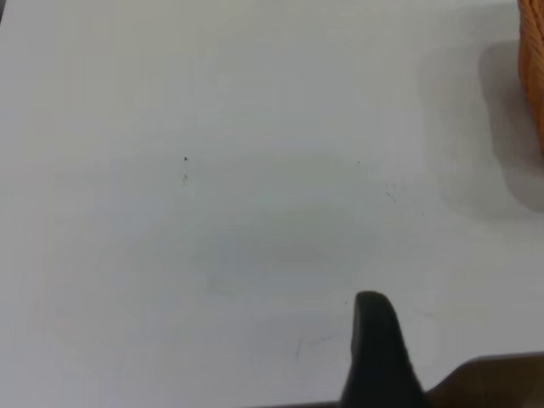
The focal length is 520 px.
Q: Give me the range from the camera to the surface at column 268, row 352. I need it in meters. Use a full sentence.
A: The range from the camera to the surface at column 268, row 352 is 0.371 m.
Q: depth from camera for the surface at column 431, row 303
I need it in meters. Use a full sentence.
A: From the lens, the surface at column 431, row 303 is about 0.390 m away.
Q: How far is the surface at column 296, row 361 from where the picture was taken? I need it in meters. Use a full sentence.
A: Seen from the camera, the surface at column 296, row 361 lies at a depth of 0.368 m.
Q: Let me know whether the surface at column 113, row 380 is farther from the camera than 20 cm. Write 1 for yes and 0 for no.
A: 1
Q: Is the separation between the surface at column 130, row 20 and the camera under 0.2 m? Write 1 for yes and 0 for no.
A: 0
